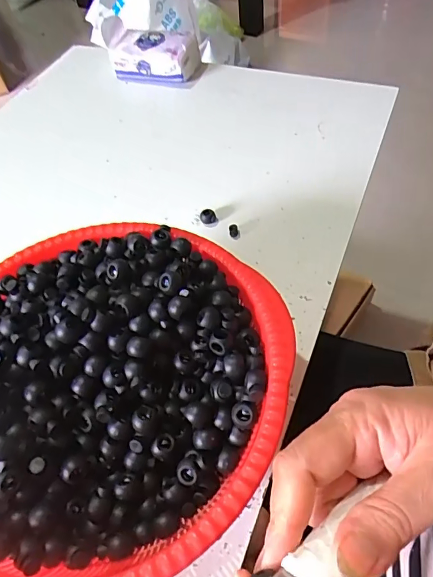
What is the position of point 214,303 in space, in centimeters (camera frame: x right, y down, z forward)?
(-0.1, 1.0, 28.1)

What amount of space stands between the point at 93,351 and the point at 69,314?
27 millimetres

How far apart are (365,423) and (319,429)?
1.9 cm

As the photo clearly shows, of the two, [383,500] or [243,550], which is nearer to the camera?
[383,500]

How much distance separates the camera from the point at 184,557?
8.04 inches

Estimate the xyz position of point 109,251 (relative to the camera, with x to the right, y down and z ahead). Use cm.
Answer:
(-7.6, -2.7, 30.8)

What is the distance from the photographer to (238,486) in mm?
218

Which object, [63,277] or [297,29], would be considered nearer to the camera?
[63,277]

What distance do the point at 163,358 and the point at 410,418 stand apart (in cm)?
15.1

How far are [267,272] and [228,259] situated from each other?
0.335 feet

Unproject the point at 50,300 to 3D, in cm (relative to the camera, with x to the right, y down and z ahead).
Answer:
(-11.1, 0.8, 29.0)

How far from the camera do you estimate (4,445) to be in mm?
238

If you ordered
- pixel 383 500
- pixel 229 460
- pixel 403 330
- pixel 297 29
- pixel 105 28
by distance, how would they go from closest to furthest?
pixel 383 500
pixel 229 460
pixel 105 28
pixel 403 330
pixel 297 29

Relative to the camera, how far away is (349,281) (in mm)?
877

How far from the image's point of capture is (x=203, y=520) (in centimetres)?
21.2

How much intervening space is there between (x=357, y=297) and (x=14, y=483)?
2.469 feet

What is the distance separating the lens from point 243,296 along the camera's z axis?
0.29m

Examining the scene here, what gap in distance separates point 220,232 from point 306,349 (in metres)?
0.15

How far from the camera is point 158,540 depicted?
24.6 cm

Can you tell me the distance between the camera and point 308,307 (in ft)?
1.22

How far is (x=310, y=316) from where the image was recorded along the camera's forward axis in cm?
36.7

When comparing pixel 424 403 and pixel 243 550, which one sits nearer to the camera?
pixel 424 403

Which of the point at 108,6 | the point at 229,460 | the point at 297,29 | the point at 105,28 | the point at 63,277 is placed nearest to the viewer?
the point at 229,460
